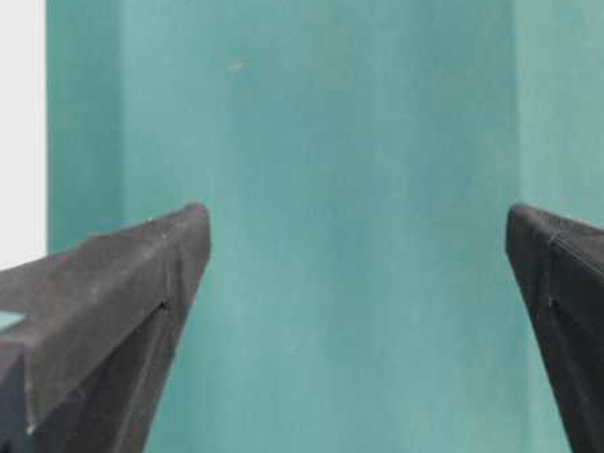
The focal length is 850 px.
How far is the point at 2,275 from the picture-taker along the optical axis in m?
0.120

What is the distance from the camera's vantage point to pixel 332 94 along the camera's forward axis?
0.840 ft

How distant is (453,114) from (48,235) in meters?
0.125

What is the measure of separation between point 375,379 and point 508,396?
3.9 centimetres

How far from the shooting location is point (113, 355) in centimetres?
14.0

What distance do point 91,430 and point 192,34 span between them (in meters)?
0.155

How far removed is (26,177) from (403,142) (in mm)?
112

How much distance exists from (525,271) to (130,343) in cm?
6.9

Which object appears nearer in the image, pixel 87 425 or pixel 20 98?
pixel 87 425

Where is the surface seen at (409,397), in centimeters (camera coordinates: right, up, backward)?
(3.1, -5.0, -24.9)

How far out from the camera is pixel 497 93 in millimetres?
256

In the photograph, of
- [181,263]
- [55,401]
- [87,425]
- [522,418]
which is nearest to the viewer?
[55,401]

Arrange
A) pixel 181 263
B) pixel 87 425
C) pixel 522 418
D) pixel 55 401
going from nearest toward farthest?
1. pixel 55 401
2. pixel 87 425
3. pixel 181 263
4. pixel 522 418

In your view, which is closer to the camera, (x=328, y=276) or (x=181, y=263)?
(x=181, y=263)

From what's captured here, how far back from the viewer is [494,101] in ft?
0.840

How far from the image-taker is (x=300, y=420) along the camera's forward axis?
0.817 ft

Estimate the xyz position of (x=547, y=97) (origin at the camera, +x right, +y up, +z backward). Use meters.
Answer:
(0.075, 0.039, -0.256)

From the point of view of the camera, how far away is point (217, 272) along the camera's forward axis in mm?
252

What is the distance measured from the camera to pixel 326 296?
0.252 meters

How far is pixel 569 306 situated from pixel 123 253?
68mm

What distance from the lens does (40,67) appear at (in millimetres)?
255

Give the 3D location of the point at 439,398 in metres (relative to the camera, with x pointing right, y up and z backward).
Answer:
(0.040, -0.050, -0.249)

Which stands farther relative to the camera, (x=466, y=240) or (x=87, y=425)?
(x=466, y=240)
